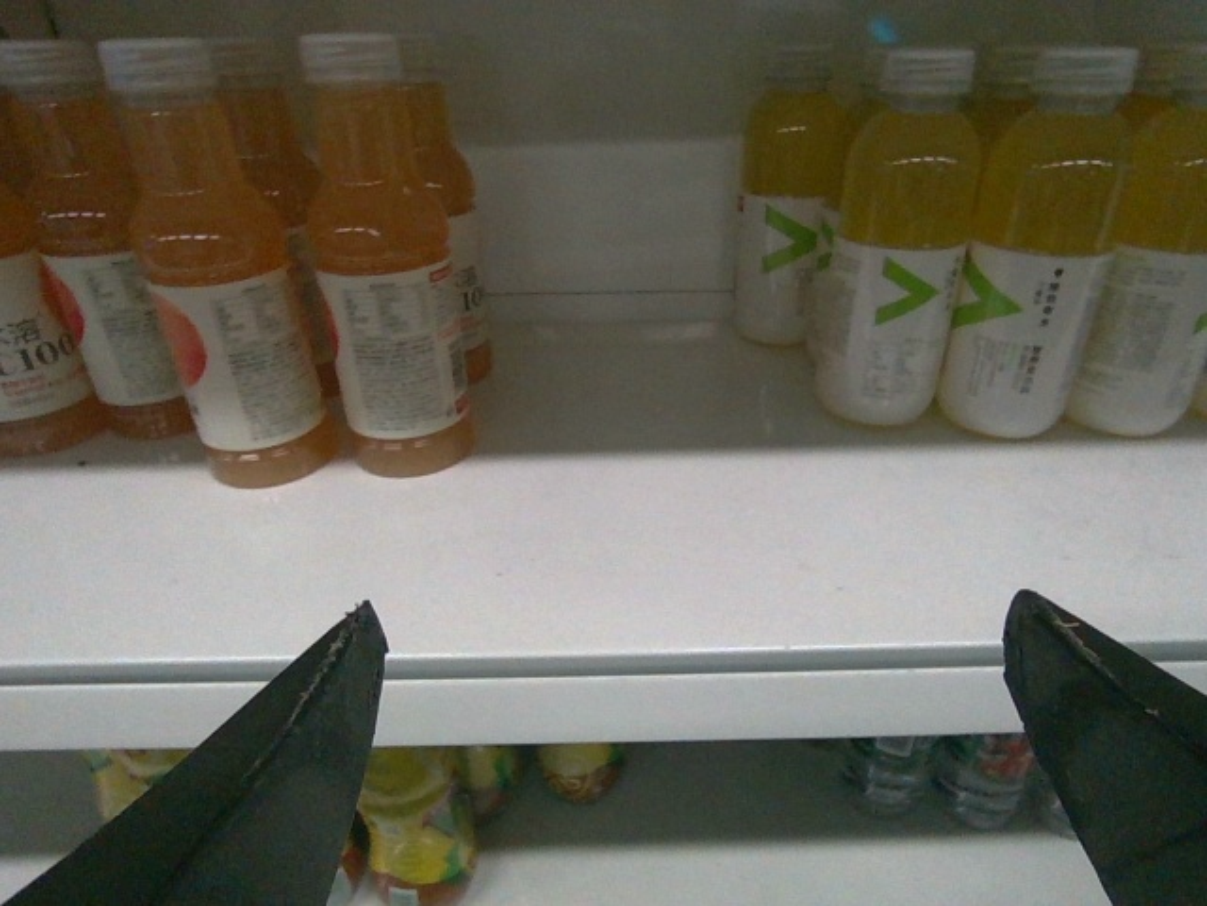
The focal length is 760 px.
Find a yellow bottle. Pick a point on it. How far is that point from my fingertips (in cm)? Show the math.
Where the fingertips would meet: pixel (684, 644), depth ≈ 10.0 cm
Yellow bottle: pixel (887, 287), depth ≈ 37.2 cm
Forward = object depth - fingertip depth = 37.2 - 10.0 = 27.2 cm
Right of the fingertips ≈ 12.4 cm
Down from the fingertips ≈ -11.4 cm
Straight-line distance = √(forward² + right² + down²) = √(27.2² + 12.4² + (-11.4)²) = 32.0 cm
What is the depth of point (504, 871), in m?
0.509
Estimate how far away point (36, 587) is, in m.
0.316
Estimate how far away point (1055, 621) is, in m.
0.090
